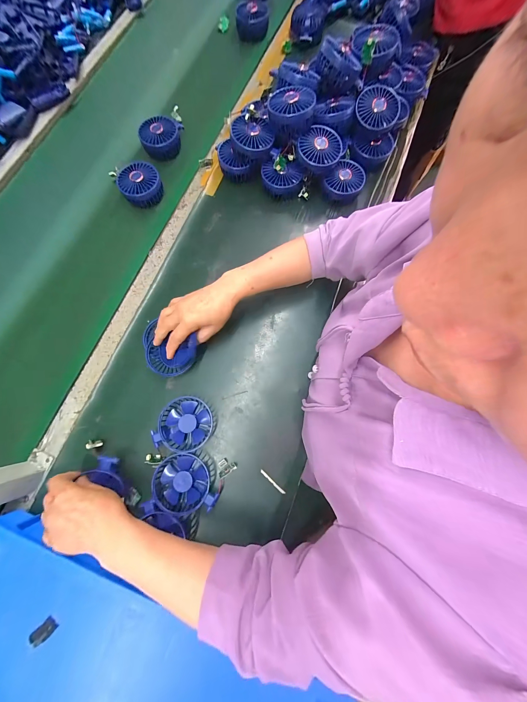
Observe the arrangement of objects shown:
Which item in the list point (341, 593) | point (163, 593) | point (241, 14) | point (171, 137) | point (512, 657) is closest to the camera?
point (512, 657)

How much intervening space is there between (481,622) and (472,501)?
0.184 ft

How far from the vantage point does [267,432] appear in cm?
43.0

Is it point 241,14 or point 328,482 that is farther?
point 241,14

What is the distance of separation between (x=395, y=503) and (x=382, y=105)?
2.253 feet

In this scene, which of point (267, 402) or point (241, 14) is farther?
point (241, 14)

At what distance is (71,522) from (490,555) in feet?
1.341

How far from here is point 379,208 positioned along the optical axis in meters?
0.335

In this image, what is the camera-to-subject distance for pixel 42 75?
1.829ft

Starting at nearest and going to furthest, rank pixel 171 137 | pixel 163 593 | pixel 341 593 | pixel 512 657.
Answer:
pixel 512 657
pixel 341 593
pixel 163 593
pixel 171 137

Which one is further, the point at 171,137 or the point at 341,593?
the point at 171,137

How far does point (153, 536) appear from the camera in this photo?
0.305m

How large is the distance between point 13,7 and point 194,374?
3.059 feet

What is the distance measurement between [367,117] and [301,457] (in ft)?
2.214

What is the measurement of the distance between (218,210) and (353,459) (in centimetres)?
53.0

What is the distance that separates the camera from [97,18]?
1.999 feet

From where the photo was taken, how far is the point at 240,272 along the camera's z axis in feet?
1.274

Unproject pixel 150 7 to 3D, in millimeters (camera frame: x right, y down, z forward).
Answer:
(-314, -953, 669)

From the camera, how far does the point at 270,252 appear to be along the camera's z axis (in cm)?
40.5

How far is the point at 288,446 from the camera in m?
0.424

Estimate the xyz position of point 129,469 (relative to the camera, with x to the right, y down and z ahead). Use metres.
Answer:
(-0.225, 0.200, 0.406)

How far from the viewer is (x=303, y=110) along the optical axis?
17.33 inches
